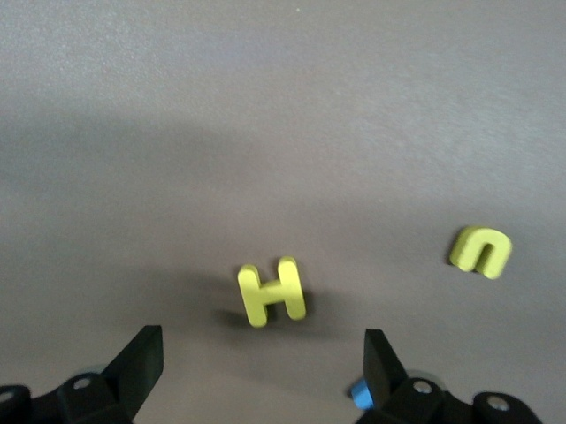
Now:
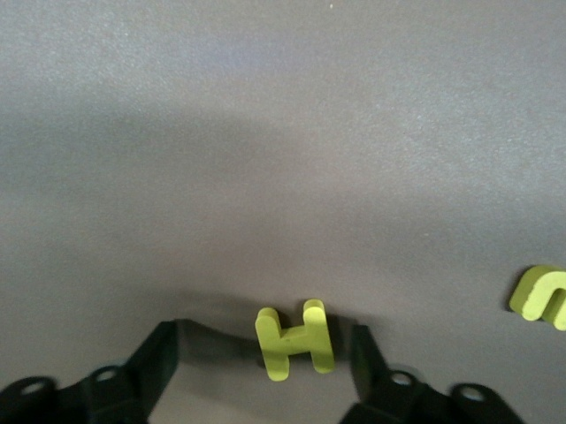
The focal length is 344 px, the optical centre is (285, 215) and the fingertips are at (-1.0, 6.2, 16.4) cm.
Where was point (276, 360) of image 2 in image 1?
[256, 308]
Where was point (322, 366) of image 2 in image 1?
[295, 312]
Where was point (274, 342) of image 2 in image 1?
[253, 292]
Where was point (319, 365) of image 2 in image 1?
[293, 312]
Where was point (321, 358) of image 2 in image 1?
[294, 305]
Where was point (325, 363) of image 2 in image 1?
[297, 310]
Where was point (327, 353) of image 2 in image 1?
[299, 302]
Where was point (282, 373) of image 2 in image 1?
[261, 318]
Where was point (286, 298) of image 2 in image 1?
[264, 255]
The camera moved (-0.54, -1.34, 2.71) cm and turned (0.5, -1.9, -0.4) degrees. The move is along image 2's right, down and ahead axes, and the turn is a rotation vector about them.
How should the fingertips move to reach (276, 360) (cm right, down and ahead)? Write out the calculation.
Same point in image 1: (256, 308)
Lens distortion: small
Corrected for the turn = (256, 308) rotated by (-0.5, 1.9, 0.4) degrees = (267, 311)
Shift in y = 311 - 360 = -49 px
Pixels from centre = 311 - 215 = 96 px
Depth = (focal length · move down - pixels from centre · move ahead) / shift = (344 · (-1.34) - 96 · 2.71) / (-49) = (-460.96 - 260.16) / (-49) = -721.12 / (-49) = 14.7 cm
Right of the camera = (x - centre x) · depth / focal length = (276 - 285) · 14.7 / 344 = -0.4 cm
Down from the camera = (y - centre y) · depth / focal length = (360 - 215) · 14.7 / 344 = 6.2 cm
Offset = (right, down, depth) - fingertips = (-0.4, 6.2, 14.7) - (-1.0, 6.2, 16.4) = (0.6, 0.0, -1.7) cm
If I closed now, would that point be between the fingertips? yes
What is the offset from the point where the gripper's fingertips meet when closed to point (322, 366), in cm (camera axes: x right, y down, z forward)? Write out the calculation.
Same point in image 1: (295, 312)
Lens distortion: small
Corrected for the turn = (295, 312) rotated by (-0.5, 1.9, 0.4) degrees = (306, 316)
Shift in y = 316 - 366 = -50 px
Pixels from centre = 316 - 215 = 101 px
Depth = (focal length · move down - pixels from centre · move ahead) / shift = (344 · (-1.34) - 101 · 2.71) / (-50) = (-460.96 - 273.71) / (-50) = -734.67 / (-50) = 14.7 cm
Right of the camera = (x - centre x) · depth / focal length = (322 - 285) · 14.7 / 344 = 1.6 cm
Down from the camera = (y - centre y) · depth / focal length = (366 - 215) · 14.7 / 344 = 6.5 cm
Offset = (right, down, depth) - fingertips = (1.6, 6.5, 14.7) - (-1.0, 6.2, 16.4) = (2.6, 0.3, -1.7) cm
If I closed now, would that point be between the fingertips? maybe
